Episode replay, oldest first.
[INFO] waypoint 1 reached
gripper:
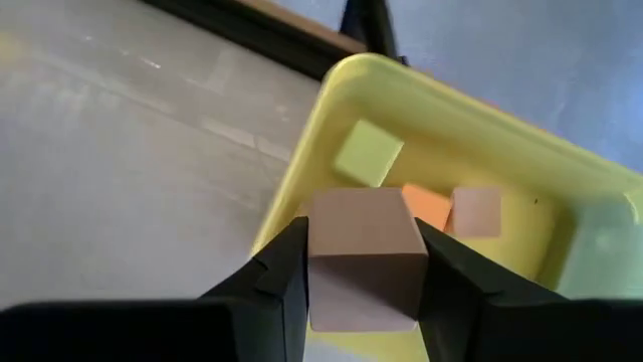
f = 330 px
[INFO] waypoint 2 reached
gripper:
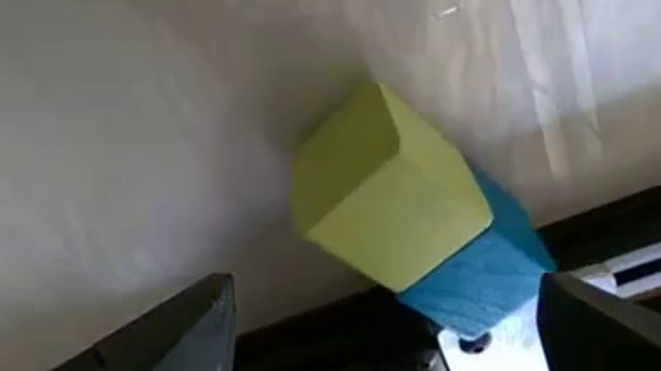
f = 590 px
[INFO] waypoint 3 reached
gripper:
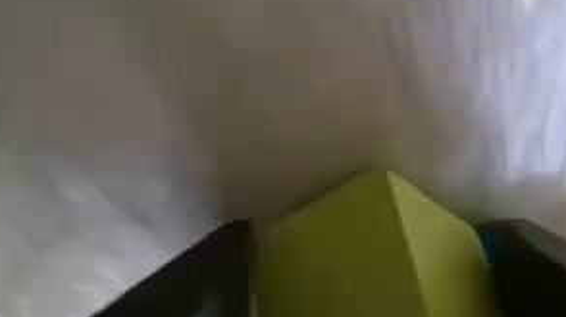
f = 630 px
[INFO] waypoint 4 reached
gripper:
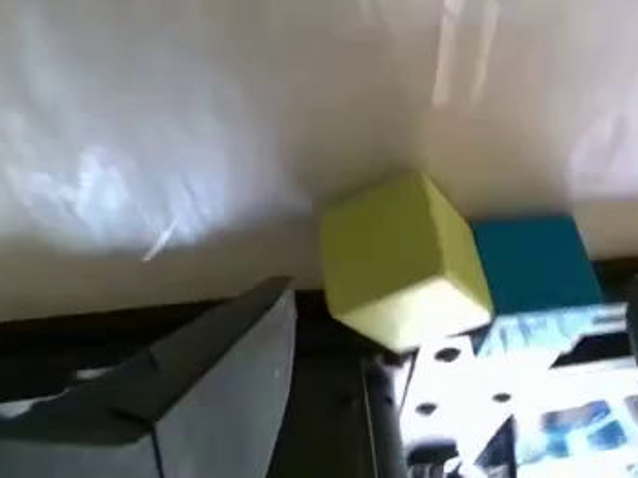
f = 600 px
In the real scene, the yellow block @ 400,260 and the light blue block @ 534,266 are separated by 1.7 inches, point to point.
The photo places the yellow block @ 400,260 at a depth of 5.2 inches.
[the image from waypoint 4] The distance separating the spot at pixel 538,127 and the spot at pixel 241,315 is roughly 3.2 inches.
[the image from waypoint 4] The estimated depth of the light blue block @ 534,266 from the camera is 6.0 inches.
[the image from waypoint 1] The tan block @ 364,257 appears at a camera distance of 3.2 inches.
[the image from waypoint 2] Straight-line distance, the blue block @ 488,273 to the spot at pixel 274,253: 2.3 inches.
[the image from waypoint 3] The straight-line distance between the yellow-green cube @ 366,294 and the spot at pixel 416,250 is 0.4 inches.
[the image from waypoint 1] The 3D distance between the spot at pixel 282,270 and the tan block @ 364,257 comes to 0.8 inches.
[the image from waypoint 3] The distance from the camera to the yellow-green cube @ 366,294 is 3.5 inches.
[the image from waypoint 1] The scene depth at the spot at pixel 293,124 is 8.4 inches.
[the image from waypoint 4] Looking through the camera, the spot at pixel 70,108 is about 4.6 inches away.
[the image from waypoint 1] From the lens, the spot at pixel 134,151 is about 8.1 inches away.
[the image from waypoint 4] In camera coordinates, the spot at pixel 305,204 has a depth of 5.8 inches.
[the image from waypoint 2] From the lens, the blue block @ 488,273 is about 5.5 inches away.
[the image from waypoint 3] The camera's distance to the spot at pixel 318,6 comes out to 3.0 inches.
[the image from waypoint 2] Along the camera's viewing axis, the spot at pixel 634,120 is 6.0 inches out.
